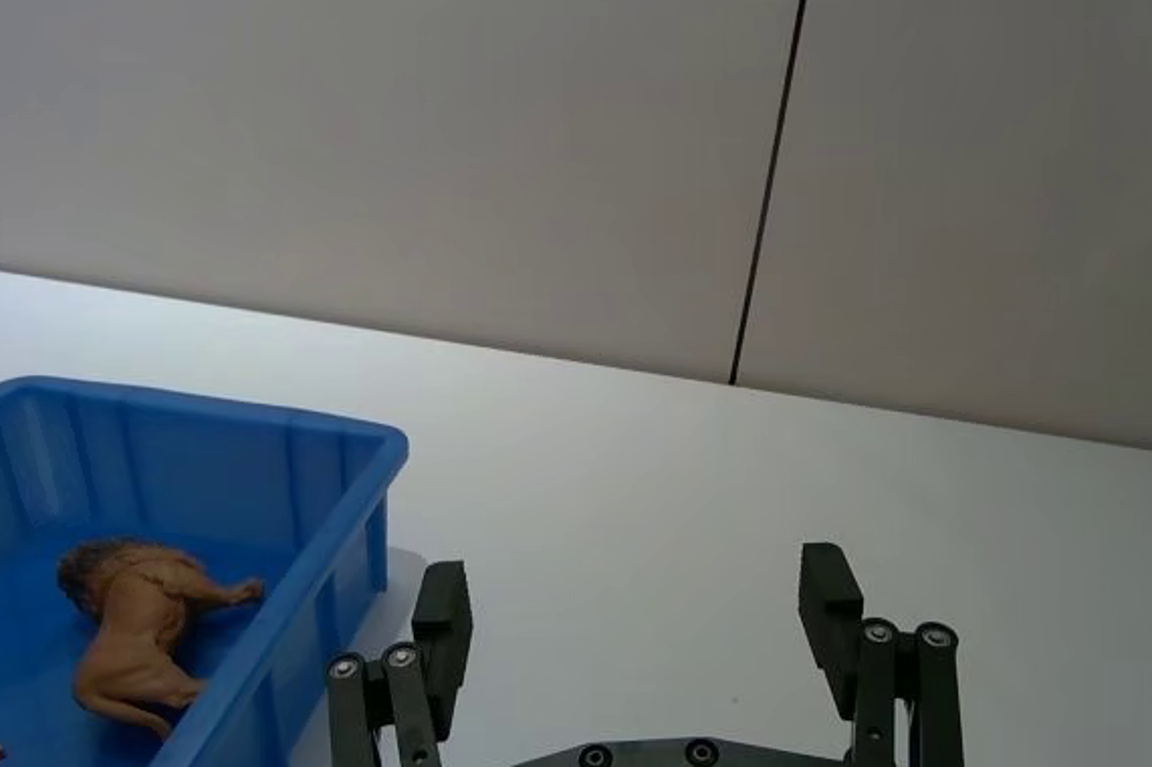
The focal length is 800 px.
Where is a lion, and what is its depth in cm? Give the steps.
Location: (142, 624)
Edges: (107, 716), (172, 549)
Size in pixels = √((172 − 107)² + (716 − 549)²) = 179 px
True size ≈ 6.6 cm
Distance from the camera = focal length × true size ÷ size in pixels = 800 × 6.6 ÷ 179 = 29.5 cm
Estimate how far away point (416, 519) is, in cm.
41.0
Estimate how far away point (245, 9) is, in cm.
52.5
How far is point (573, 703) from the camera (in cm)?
31.8
